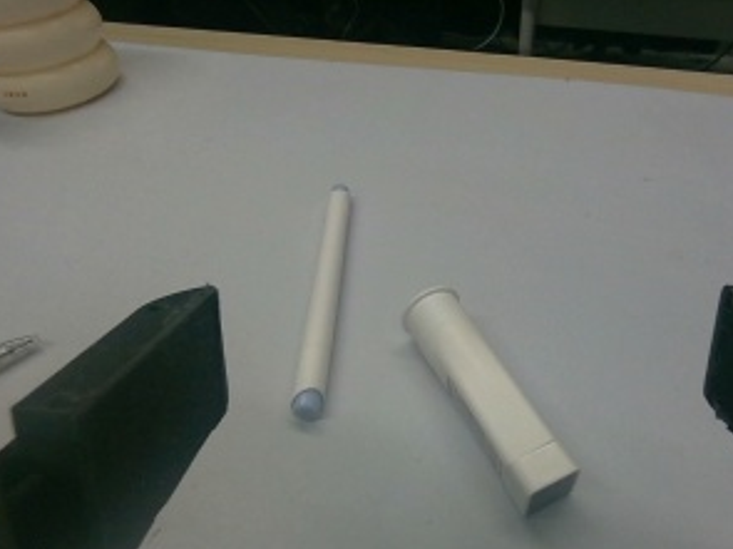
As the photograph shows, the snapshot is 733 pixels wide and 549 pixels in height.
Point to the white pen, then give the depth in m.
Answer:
[321, 304], 0.237 m

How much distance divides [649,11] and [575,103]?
1274 millimetres

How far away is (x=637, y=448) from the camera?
0.179 m

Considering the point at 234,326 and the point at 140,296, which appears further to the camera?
the point at 140,296

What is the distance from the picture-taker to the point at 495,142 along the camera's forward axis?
1.104 feet

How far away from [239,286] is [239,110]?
0.196 metres

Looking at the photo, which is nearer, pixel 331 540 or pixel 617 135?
pixel 331 540

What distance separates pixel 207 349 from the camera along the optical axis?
0.281 feet

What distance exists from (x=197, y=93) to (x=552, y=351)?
1.175 ft

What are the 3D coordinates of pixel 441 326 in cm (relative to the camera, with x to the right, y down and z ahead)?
(2.8, 2.0, 20.1)

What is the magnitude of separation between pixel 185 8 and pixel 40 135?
130.5cm

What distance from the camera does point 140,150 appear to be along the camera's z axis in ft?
1.255

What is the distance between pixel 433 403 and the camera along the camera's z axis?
8.04 inches

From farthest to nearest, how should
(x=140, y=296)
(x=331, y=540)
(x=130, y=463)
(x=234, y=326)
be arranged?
(x=140, y=296)
(x=234, y=326)
(x=331, y=540)
(x=130, y=463)

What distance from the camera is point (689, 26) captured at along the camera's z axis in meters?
1.314

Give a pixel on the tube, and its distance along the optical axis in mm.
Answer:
(488, 398), 176 mm

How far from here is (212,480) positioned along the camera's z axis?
0.193 metres

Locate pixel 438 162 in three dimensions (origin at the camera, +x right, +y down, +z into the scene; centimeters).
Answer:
(4.5, -6.8, 32.8)

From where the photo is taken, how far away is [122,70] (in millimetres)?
492
